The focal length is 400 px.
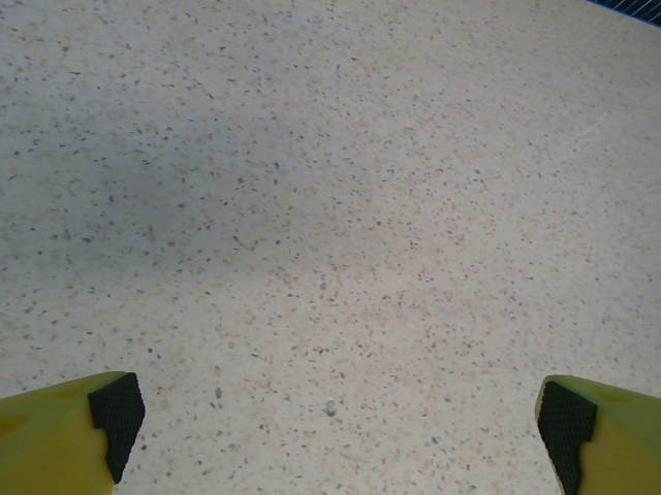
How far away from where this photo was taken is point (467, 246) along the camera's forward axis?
30.3 centimetres

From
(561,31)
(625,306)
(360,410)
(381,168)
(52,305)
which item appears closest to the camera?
(52,305)

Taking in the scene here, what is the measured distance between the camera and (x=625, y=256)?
37.2 centimetres

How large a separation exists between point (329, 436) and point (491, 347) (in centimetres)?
13.4

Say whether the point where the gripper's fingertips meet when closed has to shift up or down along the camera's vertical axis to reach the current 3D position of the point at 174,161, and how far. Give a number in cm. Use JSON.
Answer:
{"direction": "up", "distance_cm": 8.5}

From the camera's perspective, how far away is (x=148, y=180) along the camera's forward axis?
0.229m

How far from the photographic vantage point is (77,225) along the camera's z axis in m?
0.209

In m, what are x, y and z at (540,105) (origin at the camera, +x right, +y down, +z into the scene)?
(0.205, -0.138, 0.389)

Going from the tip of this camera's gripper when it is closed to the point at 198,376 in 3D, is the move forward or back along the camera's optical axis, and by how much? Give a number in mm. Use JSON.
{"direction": "forward", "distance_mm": 117}

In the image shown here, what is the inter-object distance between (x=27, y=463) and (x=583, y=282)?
0.382m

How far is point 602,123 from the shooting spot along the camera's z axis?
422 mm

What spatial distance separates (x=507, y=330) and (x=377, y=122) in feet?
0.601

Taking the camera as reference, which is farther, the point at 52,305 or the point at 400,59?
the point at 400,59

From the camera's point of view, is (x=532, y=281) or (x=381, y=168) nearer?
(x=381, y=168)

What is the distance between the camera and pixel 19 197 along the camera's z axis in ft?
0.664

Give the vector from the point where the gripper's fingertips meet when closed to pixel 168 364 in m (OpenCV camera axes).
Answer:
(-0.085, 0.026, 0.113)

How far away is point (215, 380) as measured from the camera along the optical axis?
8.37 inches

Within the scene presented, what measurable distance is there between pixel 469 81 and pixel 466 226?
0.144 m

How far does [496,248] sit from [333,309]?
149mm

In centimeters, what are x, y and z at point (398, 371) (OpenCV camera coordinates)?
(4.3, 7.9, 25.3)

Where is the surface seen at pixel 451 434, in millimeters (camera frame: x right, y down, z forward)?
(77, 120, 254)

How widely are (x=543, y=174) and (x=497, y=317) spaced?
0.498 feet

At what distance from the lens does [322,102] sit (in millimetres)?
291

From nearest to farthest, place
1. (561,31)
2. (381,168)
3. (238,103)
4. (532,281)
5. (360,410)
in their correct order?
(360,410) → (238,103) → (381,168) → (532,281) → (561,31)

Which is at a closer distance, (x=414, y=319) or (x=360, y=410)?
(x=360, y=410)

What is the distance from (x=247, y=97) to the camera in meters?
0.269

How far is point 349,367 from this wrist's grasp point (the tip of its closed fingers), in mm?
154
